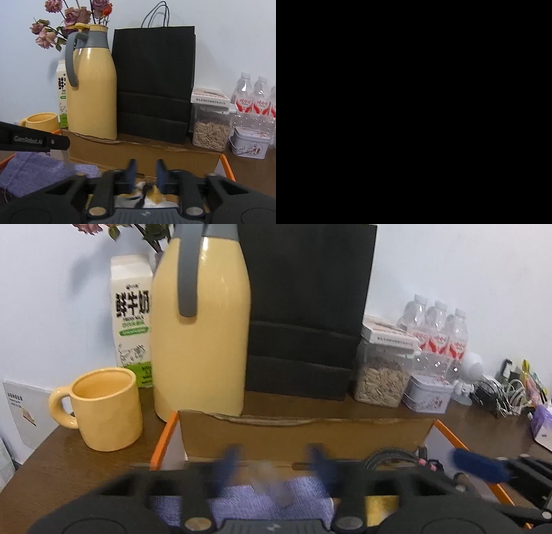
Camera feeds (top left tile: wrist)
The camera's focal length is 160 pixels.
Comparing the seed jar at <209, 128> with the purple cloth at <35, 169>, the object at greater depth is the seed jar.
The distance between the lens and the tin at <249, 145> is 13.9in.
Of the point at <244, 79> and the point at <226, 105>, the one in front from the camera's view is the point at <226, 105>.
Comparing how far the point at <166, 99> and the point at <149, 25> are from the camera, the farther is the point at <149, 25>.
